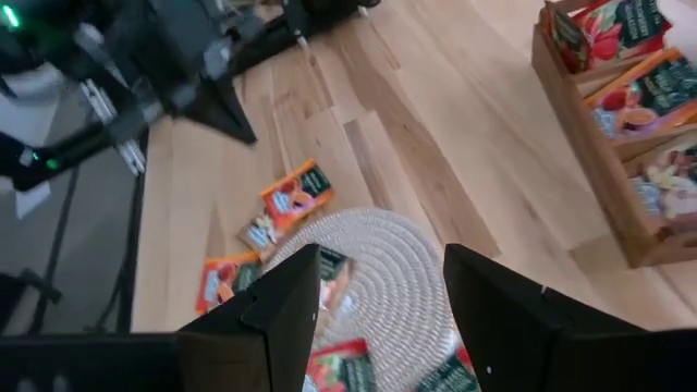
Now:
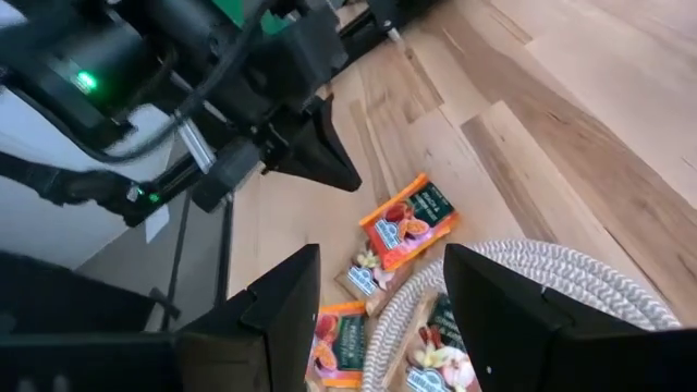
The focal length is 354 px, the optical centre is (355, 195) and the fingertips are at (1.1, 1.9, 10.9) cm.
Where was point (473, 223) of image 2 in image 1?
[343, 196]
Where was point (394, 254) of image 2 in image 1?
[285, 217]
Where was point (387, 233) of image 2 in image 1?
[280, 202]
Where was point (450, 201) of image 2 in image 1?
[329, 180]
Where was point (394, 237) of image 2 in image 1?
[286, 205]
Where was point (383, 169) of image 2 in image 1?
[283, 152]
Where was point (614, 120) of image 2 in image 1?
[437, 133]
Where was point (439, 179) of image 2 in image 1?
[323, 163]
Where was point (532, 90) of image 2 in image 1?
[394, 106]
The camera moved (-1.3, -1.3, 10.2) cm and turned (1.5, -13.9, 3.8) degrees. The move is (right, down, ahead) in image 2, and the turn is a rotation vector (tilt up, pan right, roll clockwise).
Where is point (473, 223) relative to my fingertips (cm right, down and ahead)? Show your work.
Same point in image 1: (343, 196)
Lens distortion: small
Without the rotation = (343, 196) rotated by (-1.5, 13.9, -3.8) degrees = (430, 203)
Disparity in x = 430 - 473 = -43 px
Pixels from centre = 430 - 355 = 75 px
Depth = (focal length · move right - pixels from centre · move ahead) / disparity = (354 · (-1.3) - 75 · 10.2) / (-43) = (-460.2 - 765) / (-43) = -1225.2 / (-43) = 28.5 cm
Right of the camera = (x - centre x) · depth / focal length = (473 - 355) · 28.5 / 354 = 9.5 cm
Down from the camera = (y - centre y) · depth / focal length = (223 - 195) · 28.5 / 354 = 2.3 cm
From the fingertips = (right, down, depth) - fingertips = (9.5, 2.3, 28.5) - (1.1, 1.9, 10.9) = (8.4, 0.4, 17.6) cm
If I closed now, would that point be between the fingertips? no
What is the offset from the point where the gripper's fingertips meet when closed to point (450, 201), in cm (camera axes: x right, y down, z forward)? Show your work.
Same point in image 1: (329, 180)
Lens distortion: small
Without the rotation = (329, 180) rotated by (-1.5, 13.9, -3.8) degrees = (415, 188)
Disparity in x = 415 - 450 = -35 px
Pixels from centre = 415 - 355 = 60 px
Depth = (focal length · move right - pixels from centre · move ahead) / disparity = (354 · (-1.3) - 60 · 10.2) / (-35) = (-460.2 - 612) / (-35) = -1072.2 / (-35) = 30.6 cm
Right of the camera = (x - centre x) · depth / focal length = (450 - 355) · 30.6 / 354 = 8.2 cm
Down from the camera = (y - centre y) · depth / focal length = (201 - 195) · 30.6 / 354 = 0.5 cm
From the fingertips = (right, down, depth) - fingertips = (8.2, 0.5, 30.6) - (1.1, 1.9, 10.9) = (7.1, -1.4, 19.7) cm
If I closed now, would that point be between the fingertips? no
